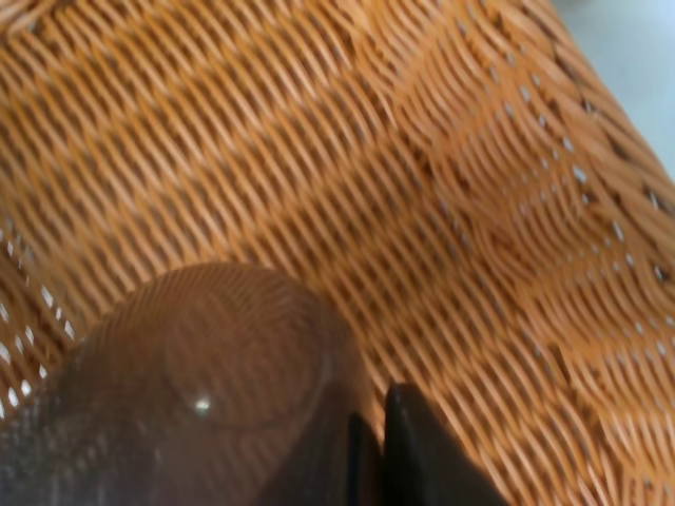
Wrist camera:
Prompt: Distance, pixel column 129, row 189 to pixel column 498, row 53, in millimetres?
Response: Roughly 112 mm.

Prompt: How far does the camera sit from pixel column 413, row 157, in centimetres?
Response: 19.6 cm, roughly.

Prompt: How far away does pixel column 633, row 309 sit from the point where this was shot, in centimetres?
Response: Roughly 16.8 cm from the viewpoint.

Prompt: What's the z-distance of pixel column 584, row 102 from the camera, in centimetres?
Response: 14.9 cm or so.

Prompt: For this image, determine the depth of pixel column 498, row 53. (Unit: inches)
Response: Approximately 6.3 in.

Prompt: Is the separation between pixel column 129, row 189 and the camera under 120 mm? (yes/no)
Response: No.

